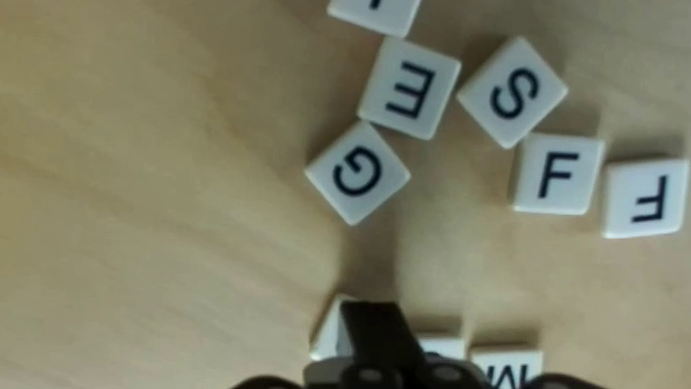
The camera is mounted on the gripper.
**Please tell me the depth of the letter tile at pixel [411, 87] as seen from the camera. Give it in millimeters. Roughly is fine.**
150 mm

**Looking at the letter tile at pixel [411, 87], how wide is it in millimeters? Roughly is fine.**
19 mm

